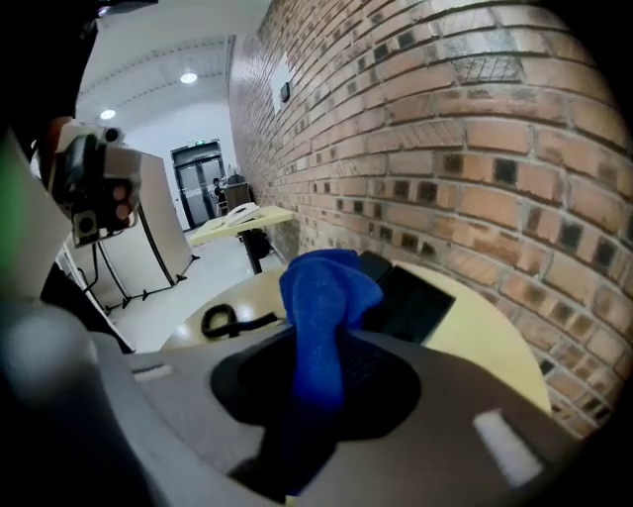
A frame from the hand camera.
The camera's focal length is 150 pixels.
point x=431, y=277 depth from viewpoint: 27.8 cm
point x=204, y=314 distance from lens: 22.5 cm
point x=296, y=229 camera distance: 104.5 cm
point x=368, y=149 depth value: 34.8 cm
nearer to lens (point x=419, y=246 / point x=193, y=180): point x=419, y=246
point x=230, y=163 observed depth: 419.3 cm
point-to-point distance point x=431, y=277–point x=230, y=163: 591.4 cm
